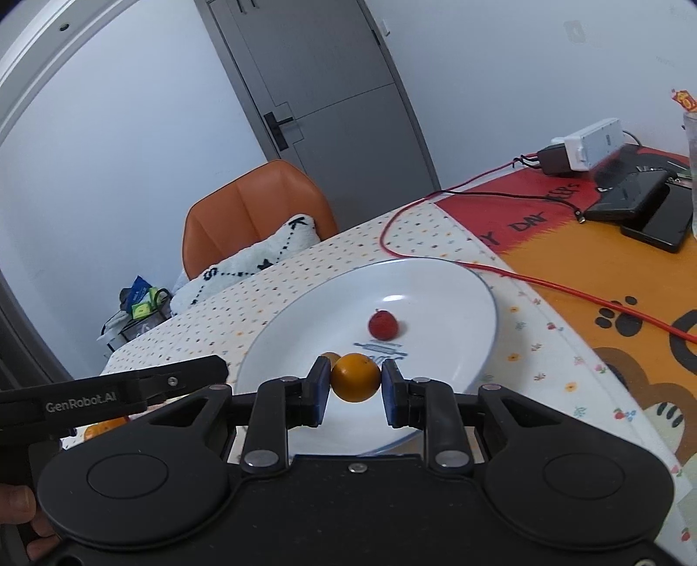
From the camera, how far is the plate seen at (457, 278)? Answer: 251 mm
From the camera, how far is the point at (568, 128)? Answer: 643 mm
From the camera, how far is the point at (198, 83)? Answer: 1420 mm
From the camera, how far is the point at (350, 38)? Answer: 1441 mm
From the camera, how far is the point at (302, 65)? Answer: 1480 mm
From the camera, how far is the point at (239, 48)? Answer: 1363 mm
